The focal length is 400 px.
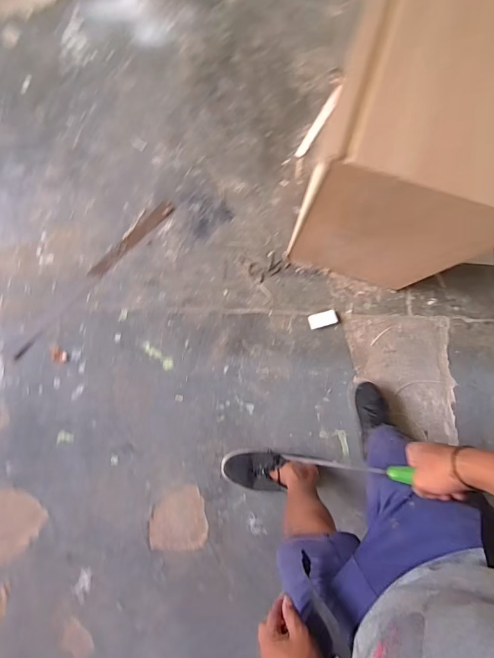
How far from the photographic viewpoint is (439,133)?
0.61 m

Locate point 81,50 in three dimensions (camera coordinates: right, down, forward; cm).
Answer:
(-62.2, -105.1, 135.3)

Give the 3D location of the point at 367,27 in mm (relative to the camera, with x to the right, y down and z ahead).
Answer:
(223, -562, 663)

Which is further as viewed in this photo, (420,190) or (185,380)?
(185,380)

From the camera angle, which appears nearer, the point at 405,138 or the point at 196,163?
the point at 405,138

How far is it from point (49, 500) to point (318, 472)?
810 millimetres

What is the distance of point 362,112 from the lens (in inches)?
25.41

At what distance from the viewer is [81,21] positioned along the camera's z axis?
1.36 metres

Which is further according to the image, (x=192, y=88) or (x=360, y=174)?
(x=192, y=88)

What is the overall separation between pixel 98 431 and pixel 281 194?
0.96 m

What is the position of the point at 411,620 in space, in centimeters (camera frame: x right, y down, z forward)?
(11.8, 20.4, 31.7)

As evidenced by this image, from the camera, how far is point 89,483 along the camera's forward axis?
1.25 meters

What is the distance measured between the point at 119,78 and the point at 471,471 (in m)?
1.56

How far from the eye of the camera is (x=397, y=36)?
2.123 feet

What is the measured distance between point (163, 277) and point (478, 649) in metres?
1.19

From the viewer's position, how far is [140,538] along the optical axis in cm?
125.1

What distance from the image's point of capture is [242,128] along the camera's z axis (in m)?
1.34

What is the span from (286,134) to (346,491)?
47.00 inches

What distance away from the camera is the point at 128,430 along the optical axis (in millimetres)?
1276

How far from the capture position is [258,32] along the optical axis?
1.38 metres

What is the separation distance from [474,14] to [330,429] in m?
1.09
